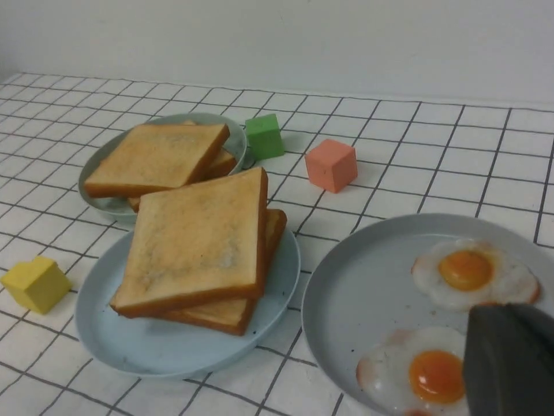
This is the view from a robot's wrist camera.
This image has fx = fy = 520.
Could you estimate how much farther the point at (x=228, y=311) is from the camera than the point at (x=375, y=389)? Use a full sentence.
From the viewpoint, the point at (x=228, y=311) is farther than the point at (x=375, y=389) by approximately 2.3 inches.
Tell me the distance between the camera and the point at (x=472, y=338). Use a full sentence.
The depth of the point at (x=472, y=338) is 3.9 inches.
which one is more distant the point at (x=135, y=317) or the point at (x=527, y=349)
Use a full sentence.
Of the point at (x=135, y=317) and the point at (x=527, y=349), the camera is farther from the point at (x=135, y=317).
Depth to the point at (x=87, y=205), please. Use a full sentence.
Relative to the camera, the point at (x=87, y=205) sits at a depth of 22.8 inches.
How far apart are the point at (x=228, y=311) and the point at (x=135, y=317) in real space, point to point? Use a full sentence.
Taking depth into account, the point at (x=228, y=311) and the point at (x=135, y=317) are 3.1 inches apart.
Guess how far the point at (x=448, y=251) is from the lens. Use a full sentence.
The depth of the point at (x=448, y=251) is 16.4 inches.
